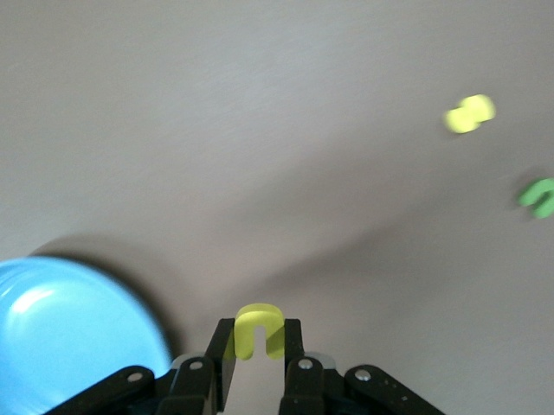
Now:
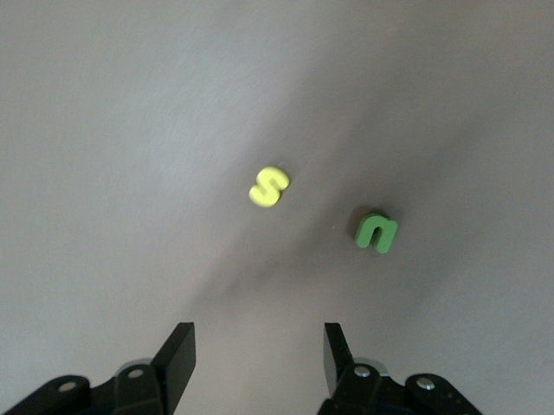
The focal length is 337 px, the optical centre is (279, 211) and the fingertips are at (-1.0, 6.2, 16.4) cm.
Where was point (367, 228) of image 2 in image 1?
[539, 188]
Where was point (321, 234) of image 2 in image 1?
[490, 179]
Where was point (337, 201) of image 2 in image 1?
[521, 153]
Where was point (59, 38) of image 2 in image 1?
out of view
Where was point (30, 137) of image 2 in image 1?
out of view
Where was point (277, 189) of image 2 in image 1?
[476, 120]
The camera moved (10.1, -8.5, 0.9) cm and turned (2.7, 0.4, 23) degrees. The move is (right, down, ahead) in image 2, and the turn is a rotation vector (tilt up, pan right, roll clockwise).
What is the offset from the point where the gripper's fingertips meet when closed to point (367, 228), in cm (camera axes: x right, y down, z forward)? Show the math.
In image 1: (539, 188)
Lens distortion: small
Corrected for the turn = (539, 188) rotated by (-2.7, -0.4, -23) degrees = (507, 106)
Parallax in x = 507 - 367 = 140 px
Pixels from centre = 507 - 279 = 228 px
Depth = (focal length * move right - pixels from centre * move ahead) / parallax = (337 * 10.1 - 228 * 0.9) / 140 = (3403.7 - 205.2) / 140 = 3198.5 / 140 = 22.8 cm
Right of the camera = (x - centre x) * depth / focal length = (367 - 279) * 22.8 / 337 = 6.0 cm
Down from the camera = (y - centre y) * depth / focal length = (228 - 211) * 22.8 / 337 = 1.2 cm
From the fingertips = (right, down, depth) - fingertips = (6.0, 1.2, 22.8) - (-1.0, 6.2, 16.4) = (7.0, -5.0, 6.4) cm
Would the fingertips close on that exact spot? no
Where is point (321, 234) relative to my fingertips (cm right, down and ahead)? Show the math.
In image 1: (490, 179)
Lens distortion: small
Corrected for the turn = (490, 179) rotated by (-2.7, -0.4, -23) degrees = (459, 116)
Parallax in x = 459 - 321 = 138 px
Pixels from centre = 459 - 279 = 180 px
Depth = (focal length * move right - pixels from centre * move ahead) / parallax = (337 * 10.1 - 180 * 0.9) / 138 = (3403.7 - 162) / 138 = 3241.7 / 138 = 23.5 cm
Right of the camera = (x - centre x) * depth / focal length = (321 - 279) * 23.5 / 337 = 2.9 cm
Down from the camera = (y - centre y) * depth / focal length = (234 - 211) * 23.5 / 337 = 1.6 cm
From the fingertips = (right, down, depth) - fingertips = (2.9, 1.6, 23.5) - (-1.0, 6.2, 16.4) = (3.9, -4.6, 7.1) cm
Would the fingertips close on that exact spot? no
